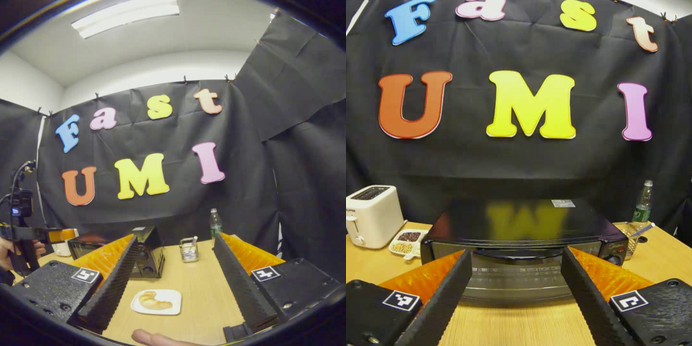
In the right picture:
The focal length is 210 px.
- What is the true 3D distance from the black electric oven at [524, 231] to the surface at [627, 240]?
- About 155 mm, straight-line.
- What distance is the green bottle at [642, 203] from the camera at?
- The camera is 548 mm from the green bottle at [642, 203].
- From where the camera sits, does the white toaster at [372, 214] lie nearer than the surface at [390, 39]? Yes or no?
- Yes
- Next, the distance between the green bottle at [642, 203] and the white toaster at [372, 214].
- Best guess: 759 mm.
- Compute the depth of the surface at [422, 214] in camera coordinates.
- Approximately 684 mm.
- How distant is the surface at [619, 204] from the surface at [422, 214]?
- The distance is about 775 mm.
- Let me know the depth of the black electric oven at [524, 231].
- The black electric oven at [524, 231] sits about 291 mm away.
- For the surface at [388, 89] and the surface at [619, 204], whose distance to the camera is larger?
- It's the surface at [619, 204].
